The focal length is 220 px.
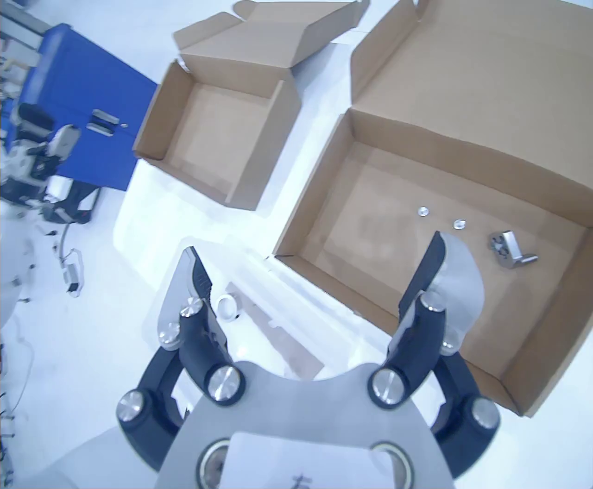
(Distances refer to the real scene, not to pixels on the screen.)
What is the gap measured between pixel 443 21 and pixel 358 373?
0.419m

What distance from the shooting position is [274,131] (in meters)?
0.357

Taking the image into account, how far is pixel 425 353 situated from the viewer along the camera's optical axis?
6.7 cm

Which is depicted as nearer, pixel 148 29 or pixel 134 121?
pixel 134 121

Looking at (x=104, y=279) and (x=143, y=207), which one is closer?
(x=143, y=207)

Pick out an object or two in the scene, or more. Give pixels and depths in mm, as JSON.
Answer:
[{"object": "metal bracket", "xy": [510, 247], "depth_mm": 238}]

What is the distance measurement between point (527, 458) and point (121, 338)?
7.577 ft

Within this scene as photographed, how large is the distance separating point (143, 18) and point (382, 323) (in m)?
3.575

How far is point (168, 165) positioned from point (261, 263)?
1.095ft

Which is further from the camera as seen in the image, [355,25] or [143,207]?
[143,207]

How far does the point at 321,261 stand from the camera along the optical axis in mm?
340

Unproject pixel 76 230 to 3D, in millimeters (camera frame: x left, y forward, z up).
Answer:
(2376, 2093, 32)

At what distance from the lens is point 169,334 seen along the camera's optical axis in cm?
7.8

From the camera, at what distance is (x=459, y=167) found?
0.271 metres

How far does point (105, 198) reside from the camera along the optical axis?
1.955 m

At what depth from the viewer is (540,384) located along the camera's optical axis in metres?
0.190

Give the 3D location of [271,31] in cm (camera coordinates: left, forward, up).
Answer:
(7.2, 43.4, 41.4)

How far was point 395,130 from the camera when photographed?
27.4 cm
